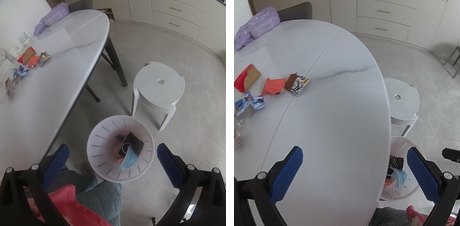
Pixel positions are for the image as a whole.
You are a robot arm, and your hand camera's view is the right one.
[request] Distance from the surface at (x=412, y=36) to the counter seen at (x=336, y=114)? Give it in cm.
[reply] 195.2
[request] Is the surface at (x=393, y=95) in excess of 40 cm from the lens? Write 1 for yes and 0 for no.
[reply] 1
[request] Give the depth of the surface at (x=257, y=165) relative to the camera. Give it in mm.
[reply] 221
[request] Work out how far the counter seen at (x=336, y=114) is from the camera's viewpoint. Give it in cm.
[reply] 27.6
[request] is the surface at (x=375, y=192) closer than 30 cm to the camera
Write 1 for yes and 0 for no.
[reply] 1
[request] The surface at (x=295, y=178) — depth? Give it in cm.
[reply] 21.2
